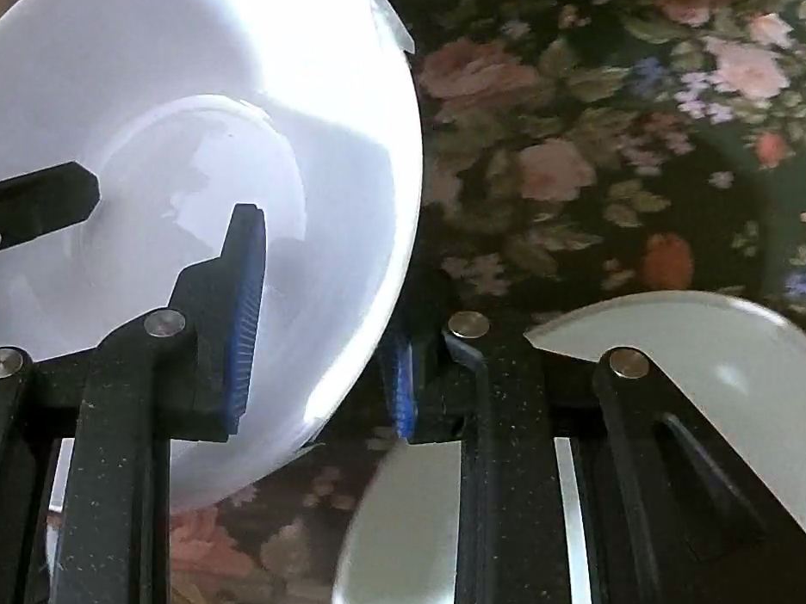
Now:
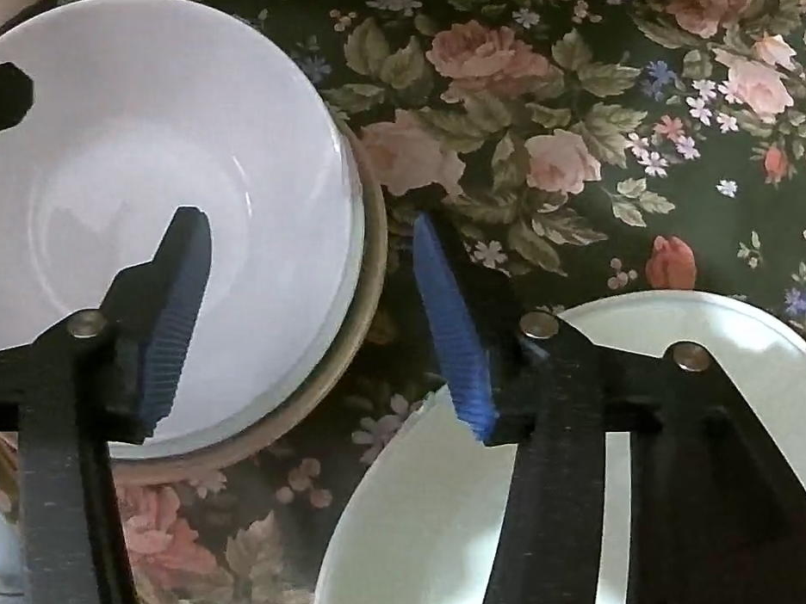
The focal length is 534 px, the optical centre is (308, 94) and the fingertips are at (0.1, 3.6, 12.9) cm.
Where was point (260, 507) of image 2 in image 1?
[288, 512]
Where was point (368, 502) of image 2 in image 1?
[376, 503]
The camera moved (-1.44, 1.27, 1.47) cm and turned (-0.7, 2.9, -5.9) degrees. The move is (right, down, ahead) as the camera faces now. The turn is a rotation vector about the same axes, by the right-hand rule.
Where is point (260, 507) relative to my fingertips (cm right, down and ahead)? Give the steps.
Match in image 1: (288, 512)
Lens distortion: too large to triangulate
Depth by eye ≈ 13.8 cm
Right of the camera ≈ -1.6 cm
Down from the camera ≈ 13.8 cm
From the fingertips = (right, down, depth) − fingertips = (-1.6, 13.8, 13.8) − (0.1, 3.6, 12.9) = (-1.7, 10.2, 0.9) cm
Is that point where the fingertips would close? no
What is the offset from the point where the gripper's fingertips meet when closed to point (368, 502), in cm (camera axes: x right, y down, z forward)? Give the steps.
Match in image 1: (376, 503)
Lens distortion: too large to triangulate
Depth by eye ≈ 11.7 cm
Right of the camera ≈ 1.7 cm
Down from the camera ≈ 11.5 cm
From the fingertips = (right, down, depth) − fingertips = (1.7, 11.5, 11.7) − (0.1, 3.6, 12.9) = (1.6, 7.9, -1.2) cm
Is that point where the fingertips would close? no
